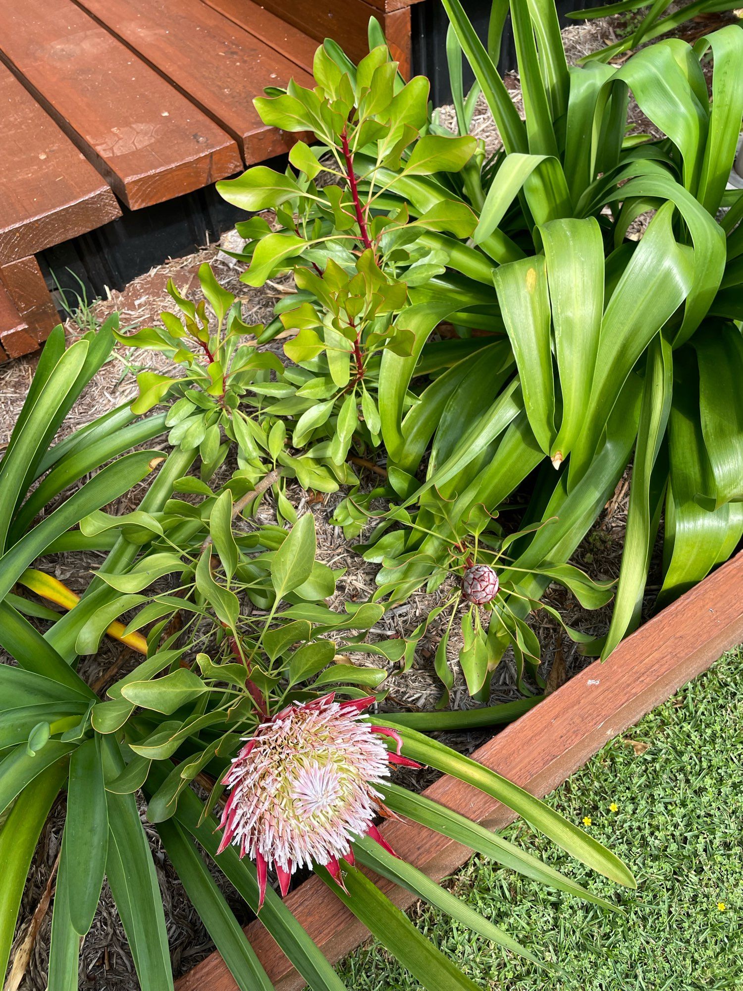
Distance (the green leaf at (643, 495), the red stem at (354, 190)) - 37.3 cm
